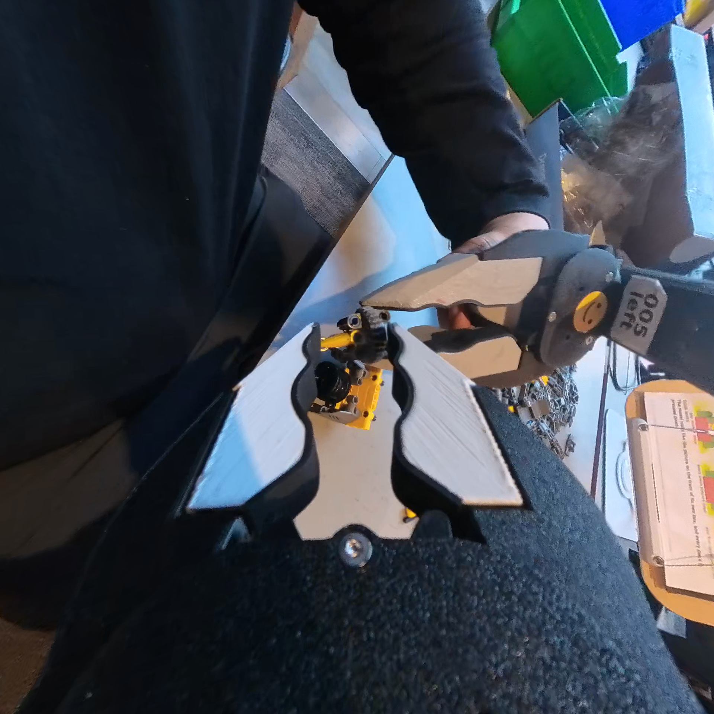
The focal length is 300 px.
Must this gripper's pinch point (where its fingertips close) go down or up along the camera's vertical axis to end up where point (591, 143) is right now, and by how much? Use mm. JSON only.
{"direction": "up", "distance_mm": 338}

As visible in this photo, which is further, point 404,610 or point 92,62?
point 92,62

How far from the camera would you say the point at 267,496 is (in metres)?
0.06

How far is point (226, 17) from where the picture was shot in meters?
0.13

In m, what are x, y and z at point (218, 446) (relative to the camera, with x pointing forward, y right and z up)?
(0.075, -0.034, -0.022)

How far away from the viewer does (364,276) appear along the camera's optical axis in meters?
0.30

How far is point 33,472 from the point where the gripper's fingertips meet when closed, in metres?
0.26

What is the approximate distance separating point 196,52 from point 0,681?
41.11 inches

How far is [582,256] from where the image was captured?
0.542ft

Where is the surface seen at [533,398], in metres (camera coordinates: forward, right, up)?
(0.428, 0.252, -0.059)

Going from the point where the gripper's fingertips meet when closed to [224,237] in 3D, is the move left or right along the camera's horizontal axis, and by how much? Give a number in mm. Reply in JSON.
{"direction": "left", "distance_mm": 95}

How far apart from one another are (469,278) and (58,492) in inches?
12.71

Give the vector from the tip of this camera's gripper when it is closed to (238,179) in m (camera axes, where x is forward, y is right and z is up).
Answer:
(0.058, -0.083, 0.110)

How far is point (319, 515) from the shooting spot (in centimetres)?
24.8

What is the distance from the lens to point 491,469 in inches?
2.75

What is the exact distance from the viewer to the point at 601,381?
59.0 centimetres

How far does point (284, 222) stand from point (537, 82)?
530mm

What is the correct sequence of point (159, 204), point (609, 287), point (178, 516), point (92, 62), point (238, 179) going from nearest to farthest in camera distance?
point (178, 516) → point (92, 62) → point (159, 204) → point (609, 287) → point (238, 179)

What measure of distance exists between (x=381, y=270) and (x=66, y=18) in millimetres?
258

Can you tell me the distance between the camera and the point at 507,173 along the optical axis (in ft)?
0.77

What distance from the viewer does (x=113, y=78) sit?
0.10m

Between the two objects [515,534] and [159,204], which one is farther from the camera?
[159,204]

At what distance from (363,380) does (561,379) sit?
0.39 m

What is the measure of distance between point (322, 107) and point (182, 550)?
4.942 ft

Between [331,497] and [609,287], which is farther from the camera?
[331,497]

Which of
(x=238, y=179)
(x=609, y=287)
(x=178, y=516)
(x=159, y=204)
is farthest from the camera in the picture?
(x=238, y=179)

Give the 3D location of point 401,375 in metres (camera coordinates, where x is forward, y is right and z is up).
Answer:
(0.102, 0.015, -0.006)
